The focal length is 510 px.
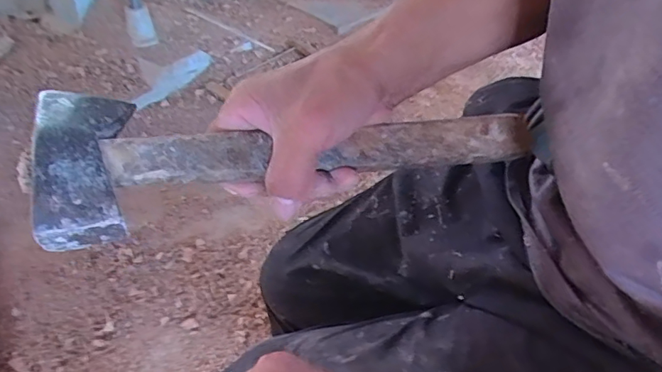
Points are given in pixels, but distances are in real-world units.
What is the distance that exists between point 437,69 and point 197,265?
882mm

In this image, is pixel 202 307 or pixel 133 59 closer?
pixel 202 307

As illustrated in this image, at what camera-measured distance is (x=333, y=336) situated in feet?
1.293

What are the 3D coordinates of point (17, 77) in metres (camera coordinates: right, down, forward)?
(-0.856, -0.298, 1.386)

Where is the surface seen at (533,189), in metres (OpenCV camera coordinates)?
(0.160, 0.003, 0.401)

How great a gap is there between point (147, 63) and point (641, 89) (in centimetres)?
146.2

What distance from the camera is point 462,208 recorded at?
46.7 cm

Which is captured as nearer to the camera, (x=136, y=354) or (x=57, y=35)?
(x=136, y=354)

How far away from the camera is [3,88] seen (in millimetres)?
1368

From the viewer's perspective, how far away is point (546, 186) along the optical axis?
1.282 ft

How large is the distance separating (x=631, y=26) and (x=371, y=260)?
0.338 meters

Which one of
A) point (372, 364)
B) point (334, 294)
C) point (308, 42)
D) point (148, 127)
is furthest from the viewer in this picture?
point (308, 42)

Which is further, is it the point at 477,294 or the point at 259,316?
the point at 259,316

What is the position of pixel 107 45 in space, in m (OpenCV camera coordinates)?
(-0.658, -0.415, 1.494)

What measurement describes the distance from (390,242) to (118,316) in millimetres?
753

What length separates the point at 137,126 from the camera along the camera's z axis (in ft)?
4.641

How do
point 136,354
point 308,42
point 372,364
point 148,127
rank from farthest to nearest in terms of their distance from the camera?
point 308,42 → point 148,127 → point 136,354 → point 372,364

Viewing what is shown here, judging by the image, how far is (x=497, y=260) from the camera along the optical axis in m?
0.386

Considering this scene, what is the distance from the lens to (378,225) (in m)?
0.510

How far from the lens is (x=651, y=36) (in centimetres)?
21.3

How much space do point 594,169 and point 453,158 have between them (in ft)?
0.344

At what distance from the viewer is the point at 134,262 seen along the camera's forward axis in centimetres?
112.8

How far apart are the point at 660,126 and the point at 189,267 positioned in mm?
1037
